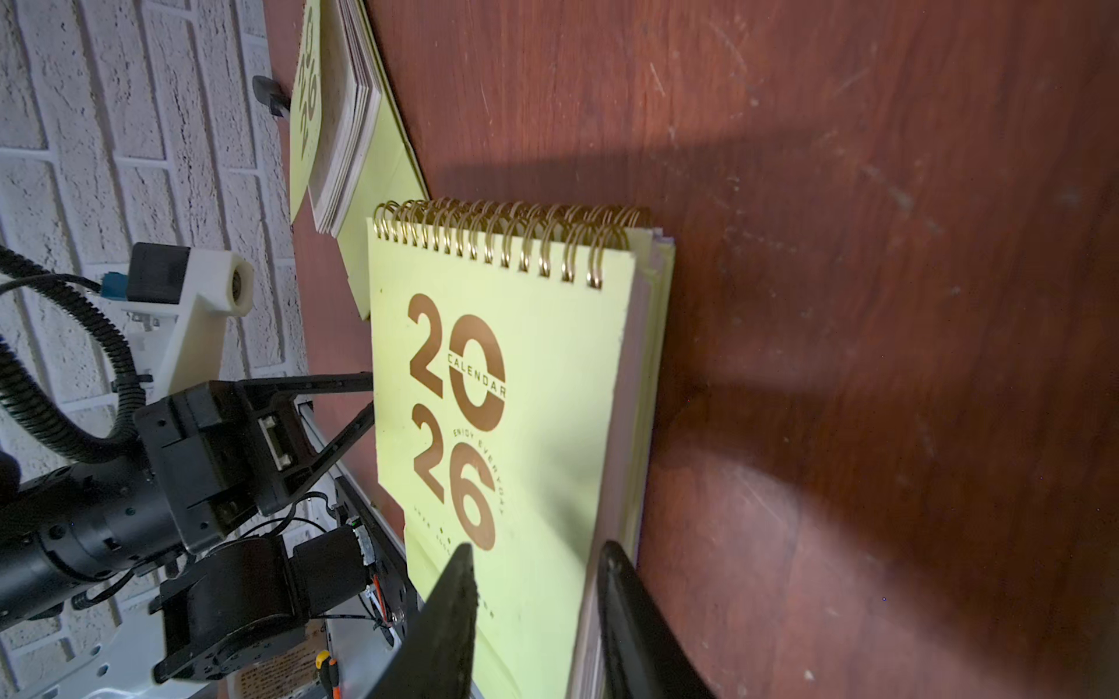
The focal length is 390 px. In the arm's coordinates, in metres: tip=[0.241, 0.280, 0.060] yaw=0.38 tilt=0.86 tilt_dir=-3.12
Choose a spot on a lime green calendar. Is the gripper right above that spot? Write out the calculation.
Lime green calendar: pixel (518, 297)
Going straight down, the gripper lands at: (572, 548)
Error right in the picture ≈ -0.022 m
Error up in the picture ≈ 0.059 m
Picture right, in the arm's axes = (cos(yaw), sin(yaw)) = (cos(0.38), sin(0.38)) = (0.929, 0.371)
Picture up, in the arm's axes = (-sin(yaw), cos(yaw)) = (-0.371, 0.929)
Move = error right · picture right + error up · picture up = -0.022 · (0.929, 0.371) + 0.059 · (-0.371, 0.929) = (-0.042, 0.047) m
Target = tip + move = (0.241, 0.280) + (-0.042, 0.047) = (0.199, 0.327) m
Distance to move = √((-0.042)² + 0.047²) = 0.063 m
Lined up (within 0.02 m)? 0.063 ≥ 0.02, so no
